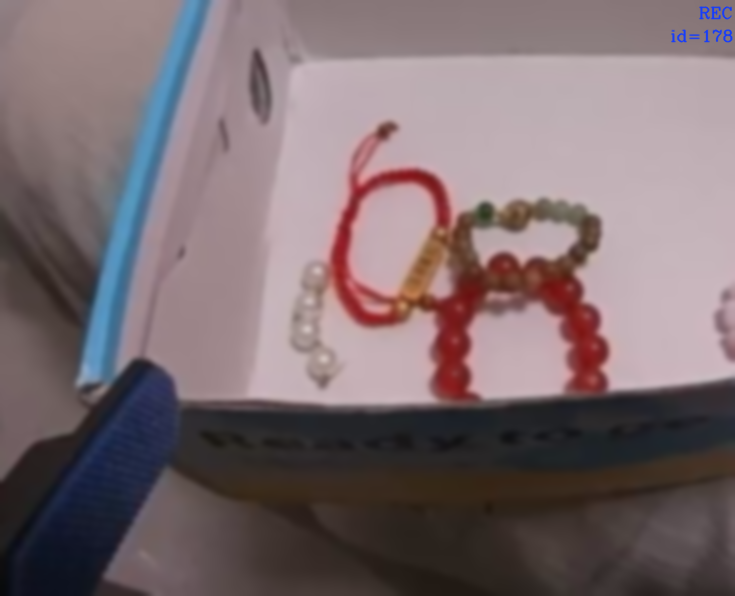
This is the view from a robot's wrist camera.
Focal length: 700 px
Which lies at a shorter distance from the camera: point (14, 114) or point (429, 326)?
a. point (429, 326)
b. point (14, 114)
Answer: a
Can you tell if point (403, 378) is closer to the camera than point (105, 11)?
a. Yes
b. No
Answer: a
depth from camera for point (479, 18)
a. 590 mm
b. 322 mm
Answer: b
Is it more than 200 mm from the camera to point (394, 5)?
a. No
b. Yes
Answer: b
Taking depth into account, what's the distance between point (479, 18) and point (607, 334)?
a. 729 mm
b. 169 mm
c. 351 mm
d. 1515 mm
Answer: b
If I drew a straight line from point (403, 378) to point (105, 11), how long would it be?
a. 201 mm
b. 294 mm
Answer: b
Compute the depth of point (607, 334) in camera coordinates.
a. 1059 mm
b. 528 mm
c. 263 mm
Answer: c
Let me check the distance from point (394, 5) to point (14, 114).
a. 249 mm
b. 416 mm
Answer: a
